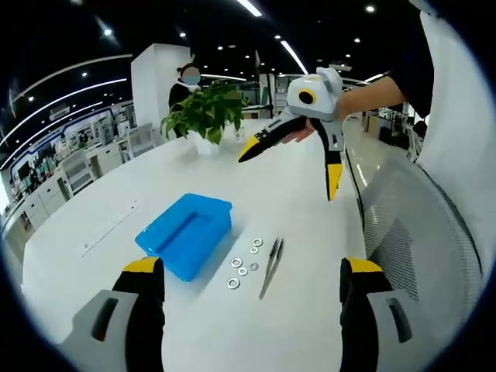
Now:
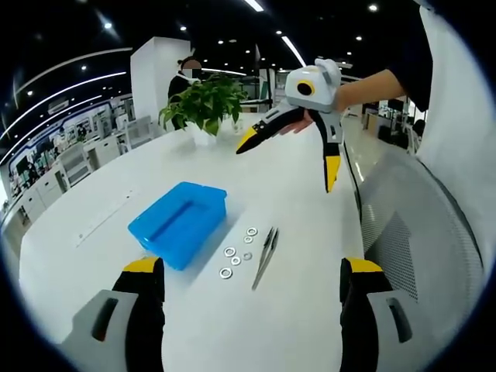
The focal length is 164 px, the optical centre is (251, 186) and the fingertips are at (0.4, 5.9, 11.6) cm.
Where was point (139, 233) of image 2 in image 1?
[146, 246]
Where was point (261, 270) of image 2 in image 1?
[268, 279]
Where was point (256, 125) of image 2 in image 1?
[259, 134]
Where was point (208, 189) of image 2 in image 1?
[213, 201]
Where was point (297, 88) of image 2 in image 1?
[299, 97]
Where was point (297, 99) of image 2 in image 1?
[299, 108]
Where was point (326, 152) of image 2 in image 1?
[328, 160]
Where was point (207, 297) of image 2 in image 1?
[215, 306]
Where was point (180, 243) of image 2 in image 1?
[187, 255]
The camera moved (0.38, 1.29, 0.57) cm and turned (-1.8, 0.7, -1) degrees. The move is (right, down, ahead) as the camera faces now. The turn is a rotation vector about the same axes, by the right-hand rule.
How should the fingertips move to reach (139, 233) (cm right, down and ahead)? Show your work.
In image 1: (146, 246)
Lens distortion: too large to triangulate
Depth by eye ≈ 24.0 cm
Right of the camera ≈ -20.5 cm
Down from the camera ≈ 8.7 cm
From the fingertips = (right, down, depth) - fingertips = (-20.5, 8.7, 24.0) - (0.4, 5.9, 11.6) = (-20.9, 2.8, 12.4) cm
Between the fingers? no
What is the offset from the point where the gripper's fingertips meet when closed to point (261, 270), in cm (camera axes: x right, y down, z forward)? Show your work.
In image 1: (268, 279)
Lens distortion: too large to triangulate
Depth by eye ≈ 21.8 cm
Right of the camera ≈ 1.5 cm
Down from the camera ≈ 12.3 cm
From the fingertips = (right, down, depth) - fingertips = (1.5, 12.3, 21.8) - (0.4, 5.9, 11.6) = (1.1, 6.4, 10.2) cm
Between the fingers? no
